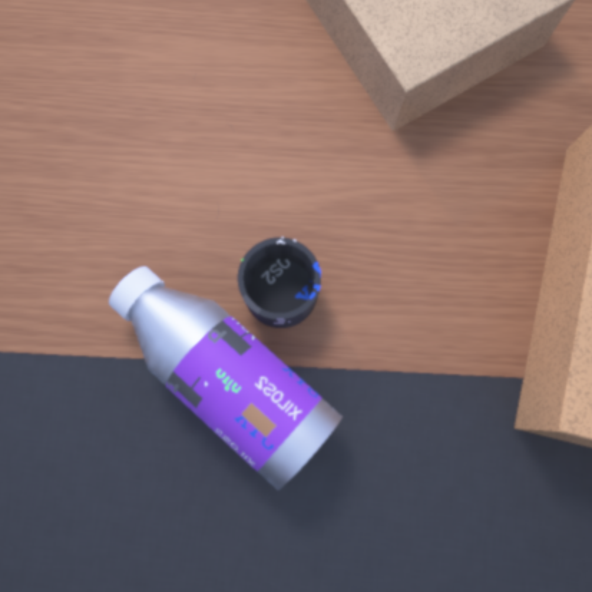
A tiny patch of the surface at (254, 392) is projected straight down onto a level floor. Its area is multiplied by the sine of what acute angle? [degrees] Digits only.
80
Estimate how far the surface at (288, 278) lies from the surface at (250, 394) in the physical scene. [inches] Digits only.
3.5
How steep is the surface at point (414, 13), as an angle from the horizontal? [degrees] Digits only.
0
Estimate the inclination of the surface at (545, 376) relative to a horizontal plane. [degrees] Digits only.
90
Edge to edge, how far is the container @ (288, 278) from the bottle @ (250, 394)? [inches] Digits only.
0.4
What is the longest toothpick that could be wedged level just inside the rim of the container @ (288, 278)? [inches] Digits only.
1.6
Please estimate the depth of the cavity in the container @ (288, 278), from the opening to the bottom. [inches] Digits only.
1.4
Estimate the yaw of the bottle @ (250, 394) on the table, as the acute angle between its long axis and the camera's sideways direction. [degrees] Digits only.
42
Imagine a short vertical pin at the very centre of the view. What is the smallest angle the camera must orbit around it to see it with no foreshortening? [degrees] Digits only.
79
